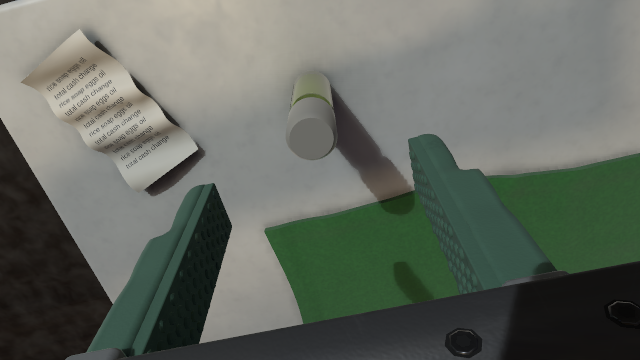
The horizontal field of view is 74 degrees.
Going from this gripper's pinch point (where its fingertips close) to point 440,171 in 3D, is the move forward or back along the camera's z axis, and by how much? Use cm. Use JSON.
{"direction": "back", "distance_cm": 3.3}

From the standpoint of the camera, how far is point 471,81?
0.919 feet

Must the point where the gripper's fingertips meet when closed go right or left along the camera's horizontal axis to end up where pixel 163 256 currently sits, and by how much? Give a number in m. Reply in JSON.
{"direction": "left", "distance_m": 0.041}

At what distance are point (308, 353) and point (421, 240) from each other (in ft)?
0.934

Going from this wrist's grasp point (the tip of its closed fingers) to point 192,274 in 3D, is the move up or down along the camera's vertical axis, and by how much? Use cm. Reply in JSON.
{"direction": "down", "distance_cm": 2.4}

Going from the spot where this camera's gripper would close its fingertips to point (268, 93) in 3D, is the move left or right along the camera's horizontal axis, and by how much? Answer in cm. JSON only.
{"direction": "left", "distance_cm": 3.3}

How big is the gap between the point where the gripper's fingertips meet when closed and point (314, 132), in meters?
0.053

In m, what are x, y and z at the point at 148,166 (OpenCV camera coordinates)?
(-0.120, -0.009, 0.298)

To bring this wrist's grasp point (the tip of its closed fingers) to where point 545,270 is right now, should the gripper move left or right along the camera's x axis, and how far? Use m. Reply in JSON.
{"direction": "right", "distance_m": 0.044}

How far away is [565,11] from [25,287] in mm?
1164

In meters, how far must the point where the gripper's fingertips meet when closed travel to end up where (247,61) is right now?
0.149

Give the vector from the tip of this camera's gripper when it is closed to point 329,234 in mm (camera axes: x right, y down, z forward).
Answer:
(9, 40, 175)

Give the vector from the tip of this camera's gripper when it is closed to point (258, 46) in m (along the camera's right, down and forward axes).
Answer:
(-0.037, -0.086, 0.116)

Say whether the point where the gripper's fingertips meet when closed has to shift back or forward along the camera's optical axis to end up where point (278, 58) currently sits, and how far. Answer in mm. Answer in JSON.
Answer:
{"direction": "forward", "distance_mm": 119}

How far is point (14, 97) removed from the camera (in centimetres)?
28.1

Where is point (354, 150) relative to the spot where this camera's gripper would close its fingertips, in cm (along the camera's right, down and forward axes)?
(2.6, -2.3, 14.9)

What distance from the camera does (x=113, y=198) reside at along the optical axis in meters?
0.316

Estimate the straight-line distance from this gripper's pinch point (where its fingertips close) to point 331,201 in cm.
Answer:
16.8

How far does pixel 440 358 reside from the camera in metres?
0.055

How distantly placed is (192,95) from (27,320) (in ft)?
3.476
